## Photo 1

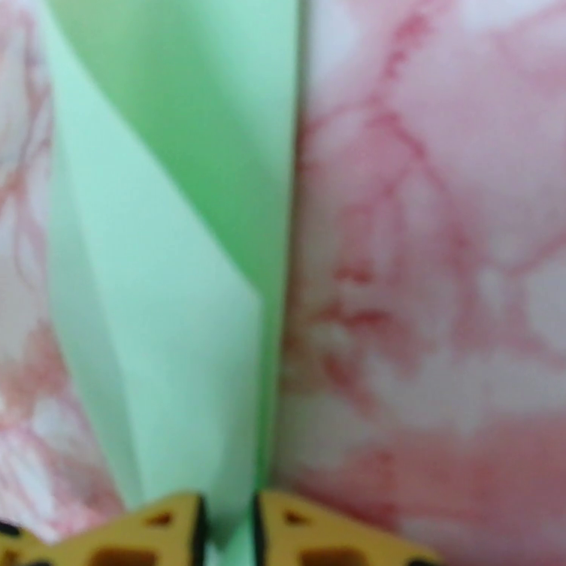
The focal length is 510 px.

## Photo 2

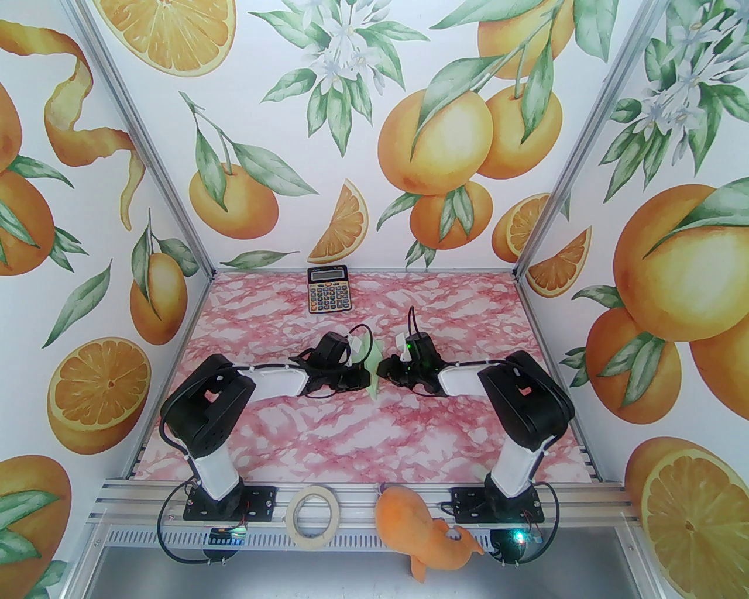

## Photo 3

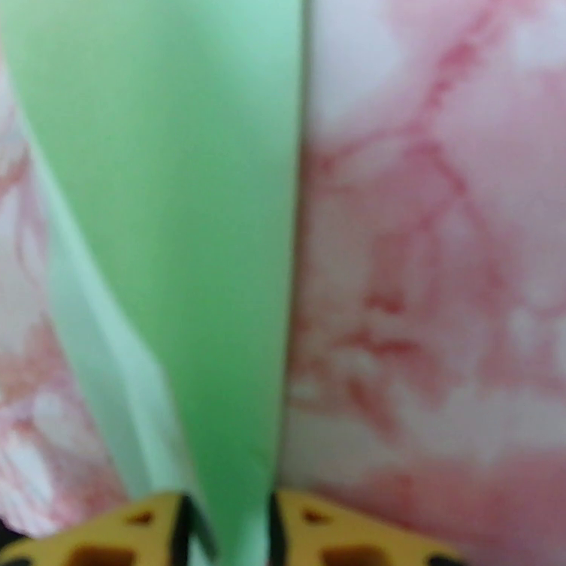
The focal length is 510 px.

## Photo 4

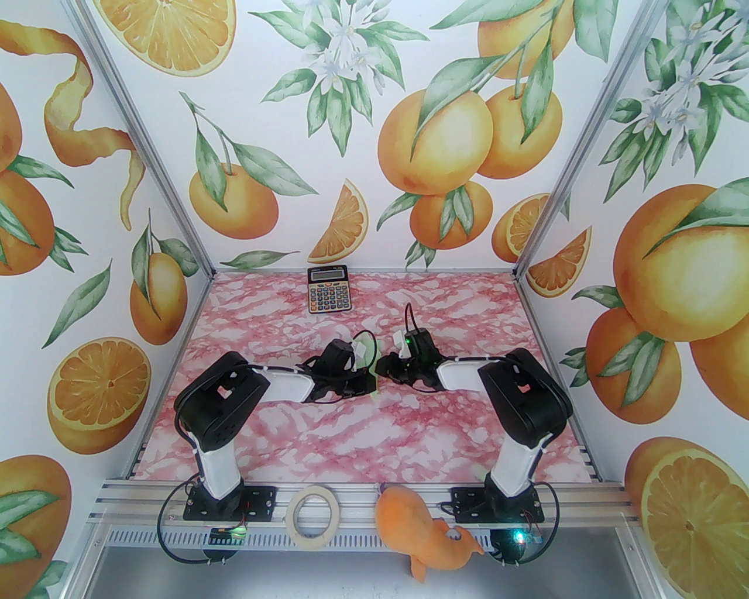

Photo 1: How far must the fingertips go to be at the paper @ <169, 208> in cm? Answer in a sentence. The gap is 6.8 cm.
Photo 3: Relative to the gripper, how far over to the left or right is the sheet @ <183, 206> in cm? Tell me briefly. 1.3 cm left to line up with the sheet @ <183, 206>.
